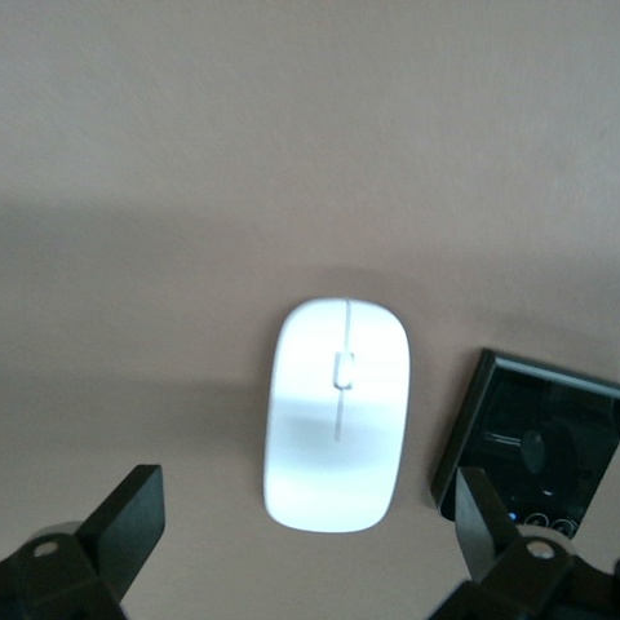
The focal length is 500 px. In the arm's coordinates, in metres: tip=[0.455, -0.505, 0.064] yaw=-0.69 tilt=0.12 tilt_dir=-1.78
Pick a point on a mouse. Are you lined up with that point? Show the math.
Mouse: pixel (340, 386)
Where the gripper would land: (311, 449)
Offset right in the picture: about 0.012 m
Offset up in the picture: about 0.027 m
Picture right, in the arm's axes = (cos(yaw), sin(yaw)) = (cos(-0.69), sin(-0.69)) = (0.771, -0.637)
Picture up, in the arm's axes = (-sin(yaw), cos(yaw)) = (0.637, 0.771)
Move = offset right * picture right + offset up * picture up = 0.012 * (0.771, -0.637) + 0.027 * (0.637, 0.771) = (0.026, 0.013) m
Goal = tip + move = (0.455, -0.505) + (0.026, 0.013) = (0.481, -0.492) m
Distance to move = sqrt(0.026^2 + 0.013^2) = 0.029 m
Lined up (within 0.02 m)? 0.029 >= 0.02, so no
